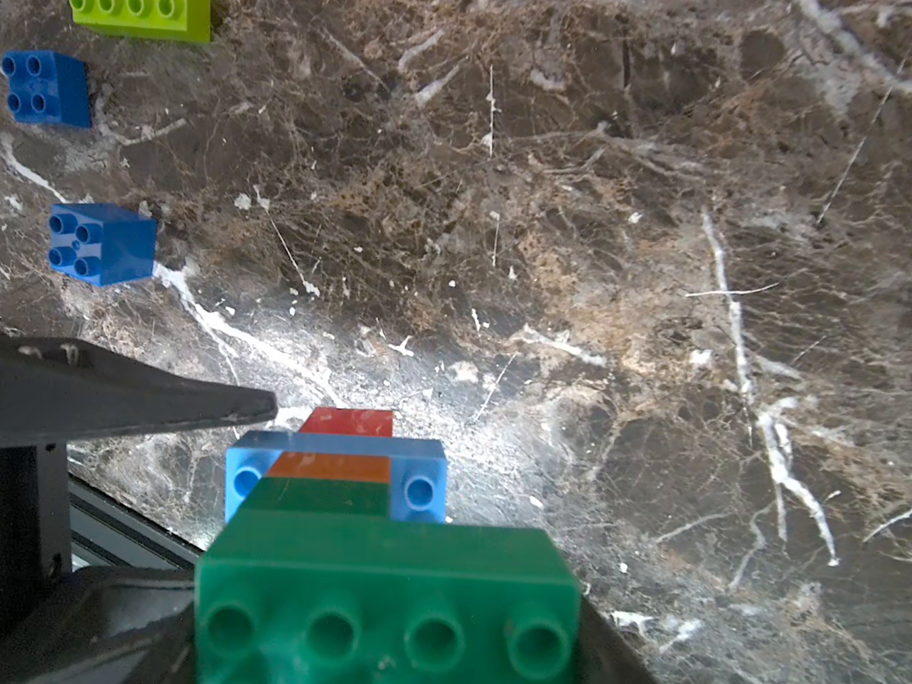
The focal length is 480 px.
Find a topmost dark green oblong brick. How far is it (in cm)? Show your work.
Pixel: (384, 587)
Edges: (196, 627), (572, 654)
Size in the image = √((572 − 196)² + (654 − 627)²) = 377 px
Physical size ≈ 6.0 cm
Distance from the camera = focal length × physical size / size in the image = 480 × 6.0 / 377 = 7.6 cm
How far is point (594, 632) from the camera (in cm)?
8.2
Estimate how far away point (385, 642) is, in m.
0.078
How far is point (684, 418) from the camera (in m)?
0.230
